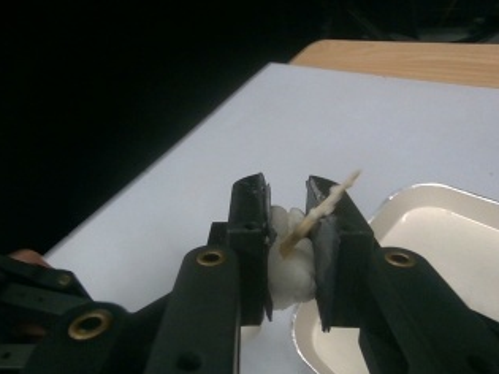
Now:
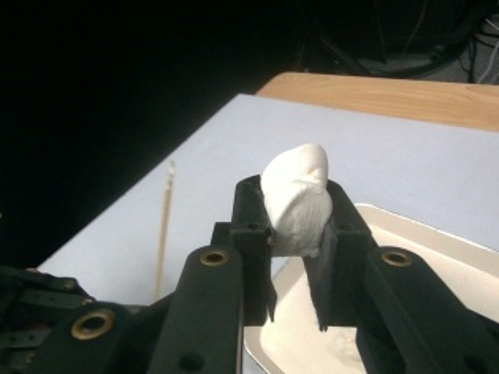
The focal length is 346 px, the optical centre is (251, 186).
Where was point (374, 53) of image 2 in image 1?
[407, 26]
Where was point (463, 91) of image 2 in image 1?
out of view
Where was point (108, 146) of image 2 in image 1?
[128, 122]
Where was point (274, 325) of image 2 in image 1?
hidden
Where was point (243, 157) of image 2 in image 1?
[279, 131]
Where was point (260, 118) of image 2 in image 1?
[297, 88]
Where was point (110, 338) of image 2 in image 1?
on the gripper
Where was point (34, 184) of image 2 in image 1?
[53, 161]
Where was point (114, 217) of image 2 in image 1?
[137, 196]
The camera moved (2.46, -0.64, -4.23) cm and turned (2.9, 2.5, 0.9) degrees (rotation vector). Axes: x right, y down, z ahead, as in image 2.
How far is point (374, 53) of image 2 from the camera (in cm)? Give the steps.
Same point in image 1: (407, 26)
Lens distortion: small
Without the rotation = (407, 26) rotated by (-2.9, -2.5, -0.9) degrees = (384, 47)
Shift in x = 384 - 374 = 10 px
Pixels from centre = 384 - 251 = 133 px
Depth = (focal length · move right - pixels from centre · move ahead) / shift = (346 · 2.46 - 133 · (-4.23)) / 10 = (851.16 - (-562.59)) / 10 = 1413.75 / 10 = 141.4 cm
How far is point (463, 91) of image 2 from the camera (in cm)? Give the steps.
Same point in image 1: out of view, so can't triangulate
Depth ≈ 38.8 cm
